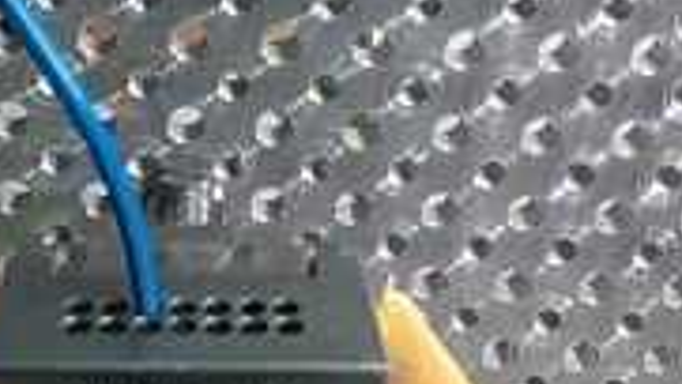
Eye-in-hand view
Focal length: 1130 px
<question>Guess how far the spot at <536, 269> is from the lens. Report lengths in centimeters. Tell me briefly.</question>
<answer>The spot at <536, 269> lies at roughly 28.6 cm from the camera.</answer>
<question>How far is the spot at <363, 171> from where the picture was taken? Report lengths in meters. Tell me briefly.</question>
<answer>The estimated depth of the spot at <363, 171> from the camera is 0.267 m.</answer>
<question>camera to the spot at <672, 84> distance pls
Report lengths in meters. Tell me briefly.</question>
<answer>From where the picture was taken, the spot at <672, 84> is about 0.267 m away.</answer>
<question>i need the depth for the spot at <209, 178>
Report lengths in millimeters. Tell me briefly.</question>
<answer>From the lens, the spot at <209, 178> is about 263 mm away.</answer>
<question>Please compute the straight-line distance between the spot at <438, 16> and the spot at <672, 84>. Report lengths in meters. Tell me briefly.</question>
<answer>The distance from the spot at <438, 16> to the spot at <672, 84> is 0.056 m.</answer>
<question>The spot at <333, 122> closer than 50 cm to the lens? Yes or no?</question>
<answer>yes</answer>
